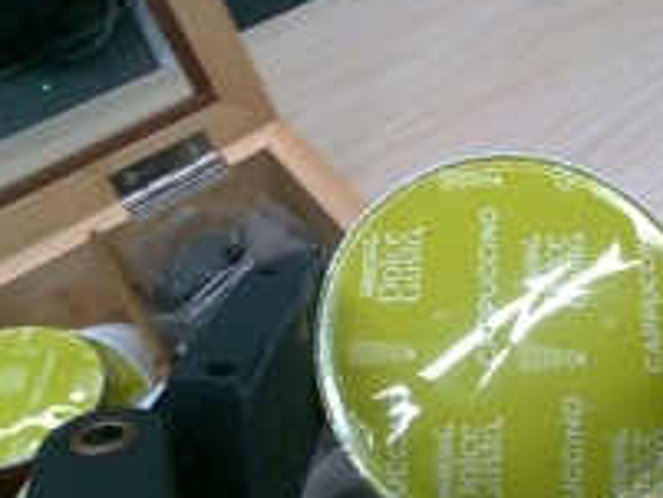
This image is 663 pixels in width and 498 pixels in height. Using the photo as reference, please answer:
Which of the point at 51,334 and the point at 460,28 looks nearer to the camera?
the point at 51,334

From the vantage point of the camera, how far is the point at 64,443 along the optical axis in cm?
6.9

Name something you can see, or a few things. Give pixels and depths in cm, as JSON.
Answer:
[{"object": "yellow-green coffee capsule", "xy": [512, 351], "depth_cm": 8.3}]

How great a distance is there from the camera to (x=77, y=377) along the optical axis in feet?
0.77

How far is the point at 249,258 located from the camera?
0.816 feet

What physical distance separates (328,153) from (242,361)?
31.6 centimetres

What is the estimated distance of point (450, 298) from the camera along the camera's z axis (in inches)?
3.42

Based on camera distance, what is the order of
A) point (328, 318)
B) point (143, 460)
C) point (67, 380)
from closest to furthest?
point (143, 460), point (328, 318), point (67, 380)

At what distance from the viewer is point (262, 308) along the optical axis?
3.40 inches

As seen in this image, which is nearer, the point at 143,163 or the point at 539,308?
the point at 539,308

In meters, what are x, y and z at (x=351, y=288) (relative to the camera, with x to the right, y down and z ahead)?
(0.003, 0.005, 0.091)

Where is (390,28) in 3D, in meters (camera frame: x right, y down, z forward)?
(0.040, -0.141, 0.462)

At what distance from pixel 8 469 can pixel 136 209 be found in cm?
9.7

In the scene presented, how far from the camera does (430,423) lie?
8.3cm

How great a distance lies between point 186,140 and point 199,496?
219 mm

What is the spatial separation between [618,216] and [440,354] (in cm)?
2.9

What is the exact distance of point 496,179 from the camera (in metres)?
0.09

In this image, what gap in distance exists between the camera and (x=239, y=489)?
2.86 inches
